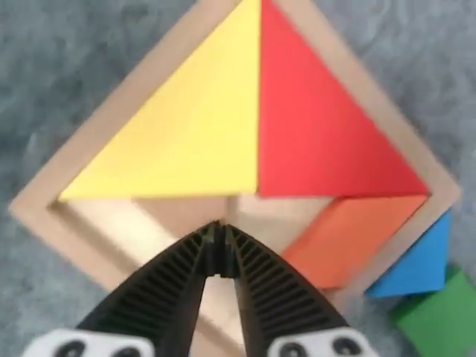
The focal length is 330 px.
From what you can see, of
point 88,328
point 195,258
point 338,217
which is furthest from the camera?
point 338,217

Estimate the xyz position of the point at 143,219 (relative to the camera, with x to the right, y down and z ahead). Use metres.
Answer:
(-0.038, 0.015, 0.125)

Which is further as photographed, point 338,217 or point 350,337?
point 338,217

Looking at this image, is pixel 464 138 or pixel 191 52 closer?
pixel 191 52

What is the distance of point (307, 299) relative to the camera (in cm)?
8.6

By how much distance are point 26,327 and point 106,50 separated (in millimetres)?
107

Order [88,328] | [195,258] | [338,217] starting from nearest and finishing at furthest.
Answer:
[88,328], [195,258], [338,217]

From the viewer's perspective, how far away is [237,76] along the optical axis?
0.113m

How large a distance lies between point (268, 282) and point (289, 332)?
18 millimetres

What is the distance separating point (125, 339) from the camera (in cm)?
7.1

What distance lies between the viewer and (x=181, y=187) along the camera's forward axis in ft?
0.385

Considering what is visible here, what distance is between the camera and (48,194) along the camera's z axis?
0.369ft

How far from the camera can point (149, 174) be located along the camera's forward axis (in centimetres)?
11.5

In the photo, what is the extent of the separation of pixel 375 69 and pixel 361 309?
0.101m

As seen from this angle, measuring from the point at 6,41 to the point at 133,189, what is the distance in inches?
2.51

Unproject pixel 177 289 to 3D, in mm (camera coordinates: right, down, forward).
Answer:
(-18, 30, 90)

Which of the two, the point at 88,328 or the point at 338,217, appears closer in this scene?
the point at 88,328

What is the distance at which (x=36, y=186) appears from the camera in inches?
4.39

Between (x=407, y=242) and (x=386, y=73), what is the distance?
67 millimetres

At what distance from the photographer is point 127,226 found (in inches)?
4.89

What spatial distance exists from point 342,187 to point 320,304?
52mm

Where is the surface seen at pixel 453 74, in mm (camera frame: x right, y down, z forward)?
(83, -42, 135)

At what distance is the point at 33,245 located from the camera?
4.84 inches
